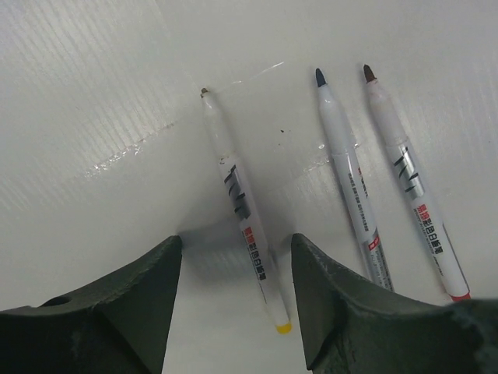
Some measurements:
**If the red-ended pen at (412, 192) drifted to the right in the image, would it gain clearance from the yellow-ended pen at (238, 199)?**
yes

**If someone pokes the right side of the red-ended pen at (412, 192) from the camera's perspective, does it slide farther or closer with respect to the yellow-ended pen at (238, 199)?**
closer

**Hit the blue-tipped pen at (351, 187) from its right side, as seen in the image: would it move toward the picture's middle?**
yes

